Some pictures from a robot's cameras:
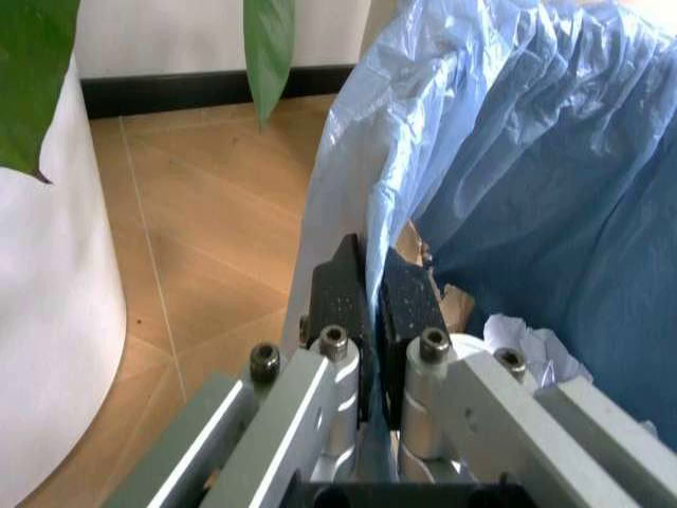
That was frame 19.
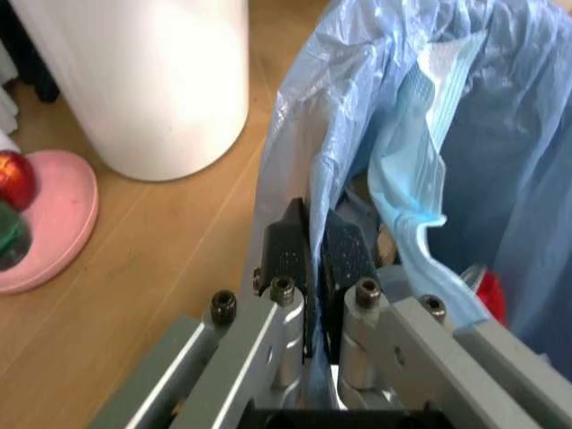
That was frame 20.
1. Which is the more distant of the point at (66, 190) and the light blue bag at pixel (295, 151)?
point at (66, 190)
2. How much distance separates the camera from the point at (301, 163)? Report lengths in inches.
5.4
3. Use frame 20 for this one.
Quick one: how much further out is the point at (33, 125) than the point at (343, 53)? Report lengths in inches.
17.3
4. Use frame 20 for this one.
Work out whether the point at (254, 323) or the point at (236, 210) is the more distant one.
point at (236, 210)
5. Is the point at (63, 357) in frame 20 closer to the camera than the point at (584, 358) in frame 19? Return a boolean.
False
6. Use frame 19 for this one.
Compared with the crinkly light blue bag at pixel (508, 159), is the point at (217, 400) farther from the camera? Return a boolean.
False
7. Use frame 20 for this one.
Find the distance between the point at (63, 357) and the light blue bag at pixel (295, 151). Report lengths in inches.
17.5
